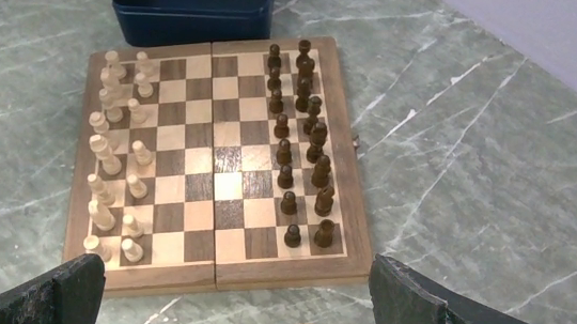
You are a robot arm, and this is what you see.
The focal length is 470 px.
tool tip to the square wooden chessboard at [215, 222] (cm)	29.3
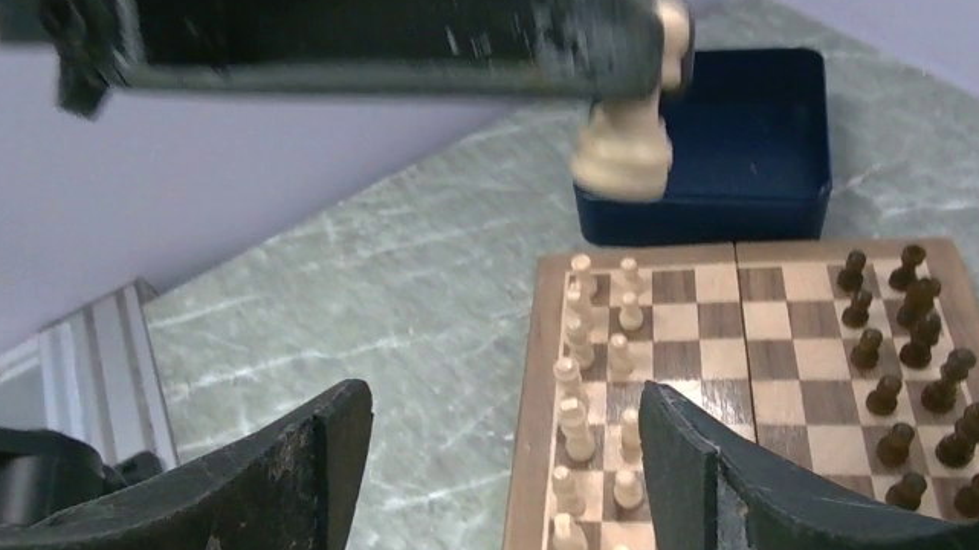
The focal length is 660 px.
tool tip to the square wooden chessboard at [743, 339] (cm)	31.2
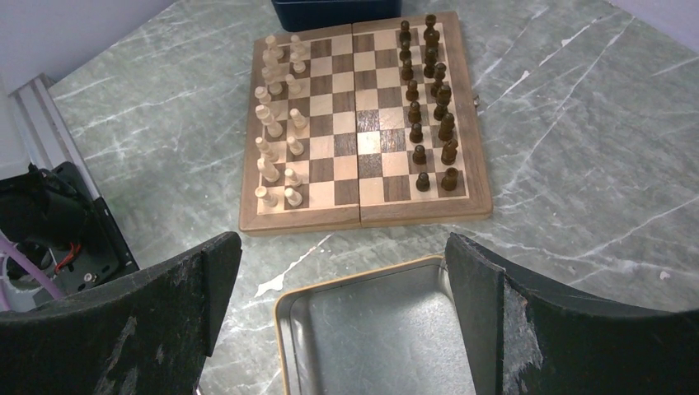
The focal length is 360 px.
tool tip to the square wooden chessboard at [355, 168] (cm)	27.5
